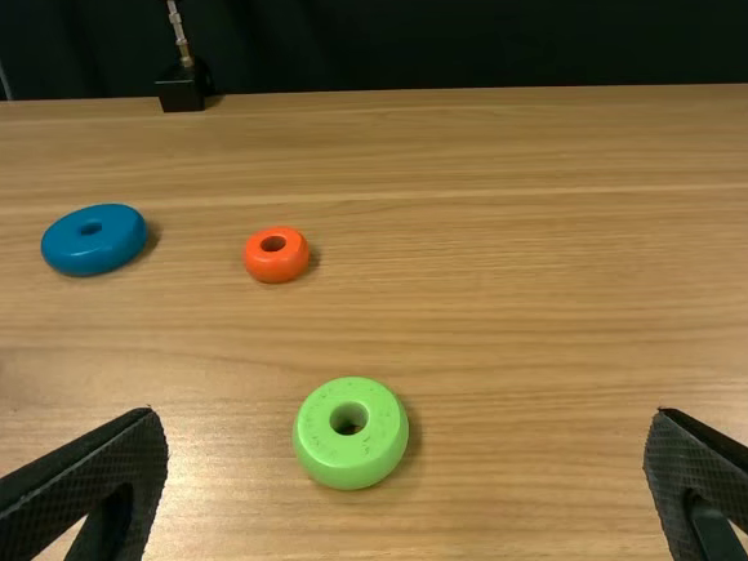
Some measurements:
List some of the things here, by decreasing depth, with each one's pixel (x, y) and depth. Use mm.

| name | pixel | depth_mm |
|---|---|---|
| black stand | [181, 88] | 542 |
| blue ring | [102, 237] | 343 |
| orange ring | [275, 254] | 323 |
| green ring | [351, 432] | 237 |

